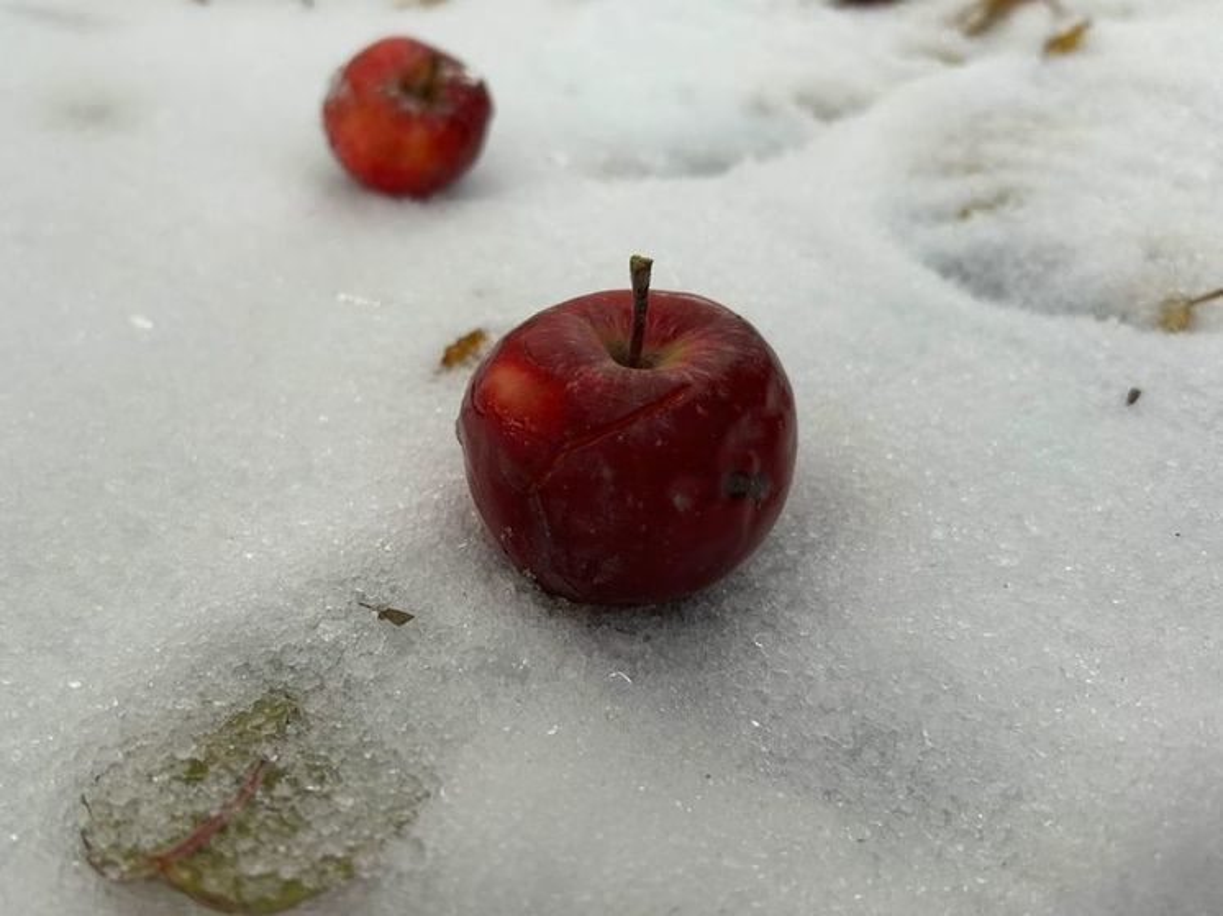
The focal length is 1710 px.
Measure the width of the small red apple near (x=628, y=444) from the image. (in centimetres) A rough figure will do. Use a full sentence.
A grasp on the small red apple near (x=628, y=444) requires a jaw opening of about 6 centimetres.
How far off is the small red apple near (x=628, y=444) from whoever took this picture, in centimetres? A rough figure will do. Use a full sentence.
From the viewpoint of this photo, the small red apple near (x=628, y=444) is 28 centimetres away.
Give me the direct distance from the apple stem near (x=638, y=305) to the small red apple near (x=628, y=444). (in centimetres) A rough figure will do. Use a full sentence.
The real-world distance between the apple stem near (x=638, y=305) and the small red apple near (x=628, y=444) is approximately 3 centimetres.
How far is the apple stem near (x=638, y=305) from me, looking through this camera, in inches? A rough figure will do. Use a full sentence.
The estimated depth of the apple stem near (x=638, y=305) from the camera is 12 inches.
